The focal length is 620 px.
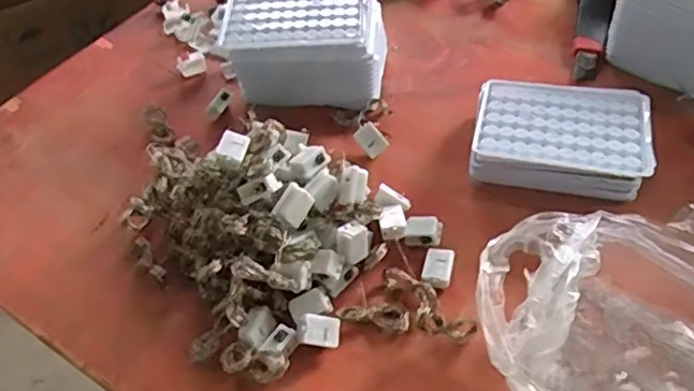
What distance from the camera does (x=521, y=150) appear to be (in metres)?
0.475

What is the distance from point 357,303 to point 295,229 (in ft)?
0.228

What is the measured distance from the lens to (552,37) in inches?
24.61

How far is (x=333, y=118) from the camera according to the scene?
0.570 m

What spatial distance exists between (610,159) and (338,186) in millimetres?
203

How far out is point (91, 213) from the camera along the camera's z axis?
523mm

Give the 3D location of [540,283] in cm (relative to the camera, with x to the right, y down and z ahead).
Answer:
(12.3, 5.6, 39.5)

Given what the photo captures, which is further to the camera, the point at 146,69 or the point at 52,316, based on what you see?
the point at 146,69

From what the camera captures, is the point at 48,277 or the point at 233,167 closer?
the point at 233,167

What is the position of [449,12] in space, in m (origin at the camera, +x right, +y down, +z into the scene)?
(0.112, -0.201, 0.674)

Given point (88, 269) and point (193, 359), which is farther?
point (88, 269)

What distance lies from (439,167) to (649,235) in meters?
0.174

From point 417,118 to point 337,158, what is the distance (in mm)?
122

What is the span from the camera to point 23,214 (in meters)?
0.535

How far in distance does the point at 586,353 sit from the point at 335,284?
6.82 inches

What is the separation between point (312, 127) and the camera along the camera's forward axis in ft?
1.883

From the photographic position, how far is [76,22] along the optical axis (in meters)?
1.224

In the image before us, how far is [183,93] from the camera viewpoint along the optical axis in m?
0.607

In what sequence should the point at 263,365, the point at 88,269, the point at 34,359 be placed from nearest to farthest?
the point at 263,365, the point at 88,269, the point at 34,359

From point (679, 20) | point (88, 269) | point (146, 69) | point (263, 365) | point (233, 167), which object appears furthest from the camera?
point (146, 69)

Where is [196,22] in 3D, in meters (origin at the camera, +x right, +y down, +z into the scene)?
(-0.163, -0.187, 0.669)

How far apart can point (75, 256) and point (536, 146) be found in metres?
0.370

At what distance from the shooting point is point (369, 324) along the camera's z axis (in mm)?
432
